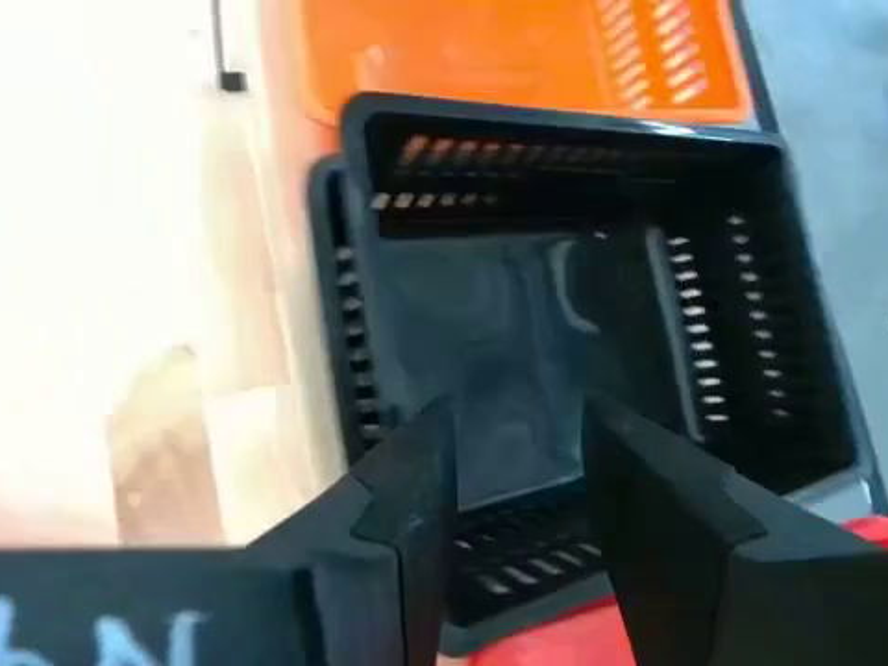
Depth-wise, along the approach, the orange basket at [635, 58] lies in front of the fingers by 17.5 cm.
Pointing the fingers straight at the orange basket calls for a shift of 5.8 cm to the right and 7.6 cm up.
